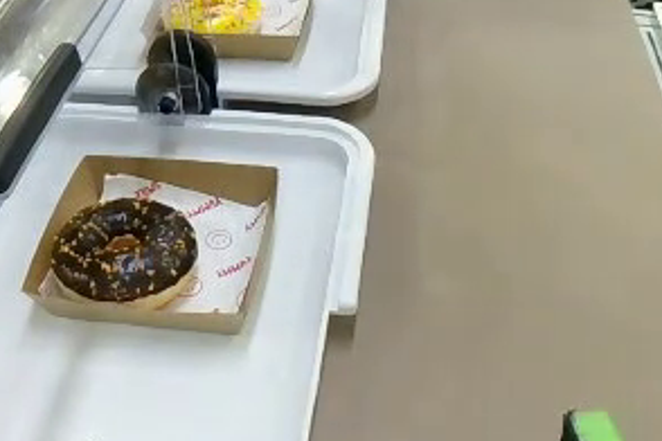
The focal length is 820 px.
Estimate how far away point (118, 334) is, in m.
0.49
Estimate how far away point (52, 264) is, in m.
0.51
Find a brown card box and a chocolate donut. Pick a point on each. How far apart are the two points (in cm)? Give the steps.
Brown card box: at (237, 183), depth ≈ 56.1 cm
Chocolate donut: at (127, 250), depth ≈ 51.1 cm
Difference across the image ≈ 8.1 cm
Depth difference = 56.1 − 51.1 = 5.0 cm
Straight-line distance = √(difference across the image² + depth difference²) = √(8.1² + 5.0²) = 9.5 cm
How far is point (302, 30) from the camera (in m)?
0.71
